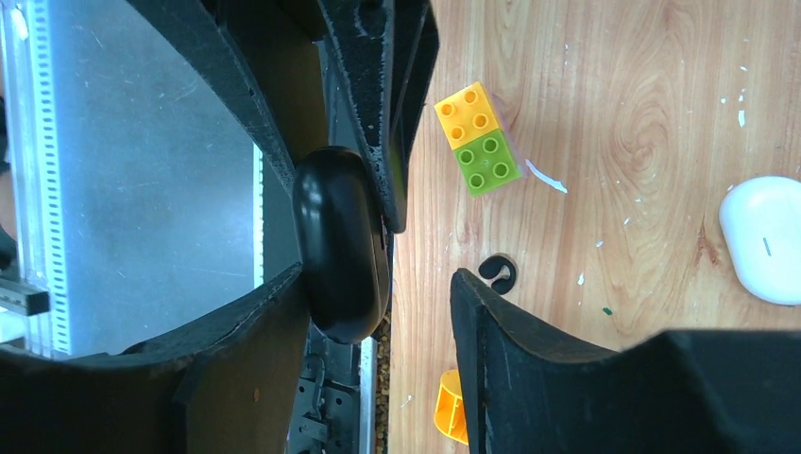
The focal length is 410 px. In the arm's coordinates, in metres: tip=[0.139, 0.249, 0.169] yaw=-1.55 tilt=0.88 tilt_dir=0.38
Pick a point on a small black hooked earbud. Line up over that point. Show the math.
Small black hooked earbud: pixel (490, 269)
Spot straight below the gripper: (380, 273)
Error right in the image ≈ 0.013 m
Error up in the image ≈ -0.023 m
Image right, in the arm's axes = (cos(yaw), sin(yaw)) = (cos(-1.55), sin(-1.55)) = (0.021, -1.000)
Image up, in the arm's axes = (-sin(yaw), cos(yaw)) = (1.000, 0.021)
Move = error right × image right + error up × image up = 0.013 × (0.021, -1.000) + (-0.023) × (1.000, 0.021) = (-0.023, -0.013) m
Goal = tip + move = (0.139, 0.249) + (-0.023, -0.013) = (0.116, 0.236) m
Length of the move = √((-0.023)² + (-0.013)²) = 0.026 m
Lined up already (within 0.02 m)? 0.026 ≥ 0.02, so no
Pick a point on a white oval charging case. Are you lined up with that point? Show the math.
White oval charging case: pixel (760, 208)
Spot straight below the gripper: (380, 273)
Error right in the image ≈ 0.152 m
Error up in the image ≈ 0.020 m
Image right, in the arm's axes = (cos(yaw), sin(yaw)) = (cos(-1.55), sin(-1.55)) = (0.021, -1.000)
Image up, in the arm's axes = (-sin(yaw), cos(yaw)) = (1.000, 0.021)
Move = error right × image right + error up × image up = 0.152 × (0.021, -1.000) + 0.020 × (1.000, 0.021) = (0.023, -0.152) m
Goal = tip + move = (0.139, 0.249) + (0.023, -0.152) = (0.162, 0.097) m
Length of the move = √(0.023² + (-0.152)²) = 0.154 m
Lined up (within 0.02 m)? 0.154 ≥ 0.02, so no
